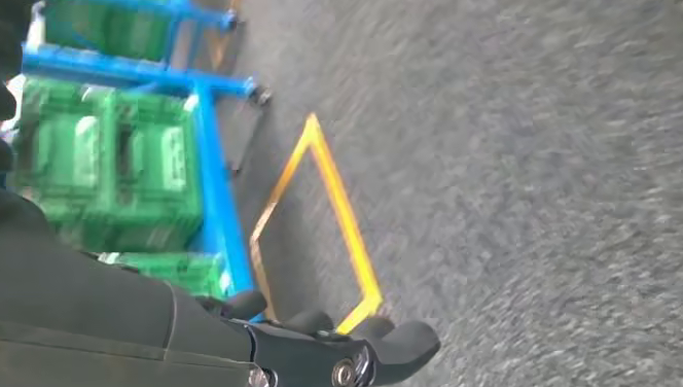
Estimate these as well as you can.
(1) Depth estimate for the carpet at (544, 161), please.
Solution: 258 mm
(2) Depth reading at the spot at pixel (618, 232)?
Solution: 222 mm
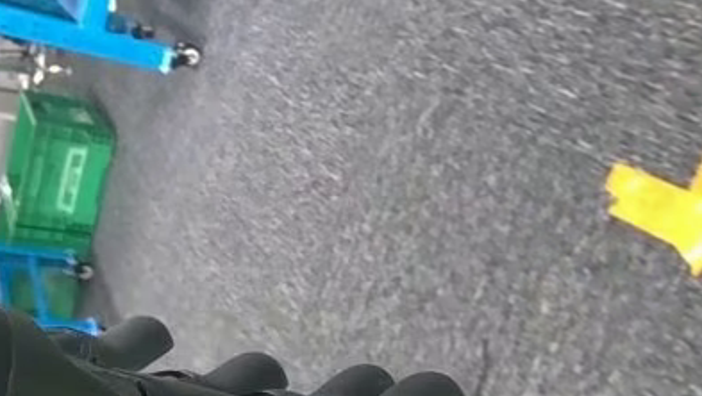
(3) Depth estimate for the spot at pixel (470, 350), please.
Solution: 327 mm
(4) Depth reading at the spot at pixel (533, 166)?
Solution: 313 mm
